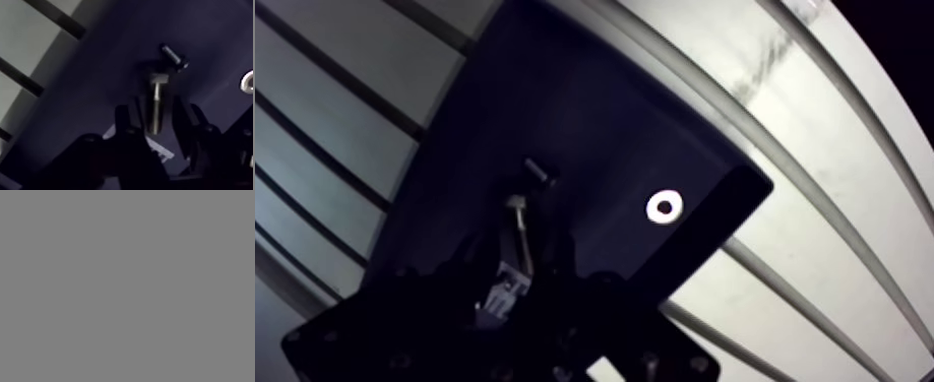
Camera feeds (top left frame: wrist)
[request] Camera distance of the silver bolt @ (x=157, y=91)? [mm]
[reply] I'd estimate 172 mm.
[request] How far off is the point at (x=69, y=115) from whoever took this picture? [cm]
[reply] Somewhere near 19.3 cm.
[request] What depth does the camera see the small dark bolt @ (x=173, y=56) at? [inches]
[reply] Maybe 6.7 in.
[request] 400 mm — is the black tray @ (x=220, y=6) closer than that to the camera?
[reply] yes
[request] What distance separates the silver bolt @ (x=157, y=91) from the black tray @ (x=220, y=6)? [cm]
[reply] Around 6.2 cm.
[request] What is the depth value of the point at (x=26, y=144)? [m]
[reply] 0.205 m.
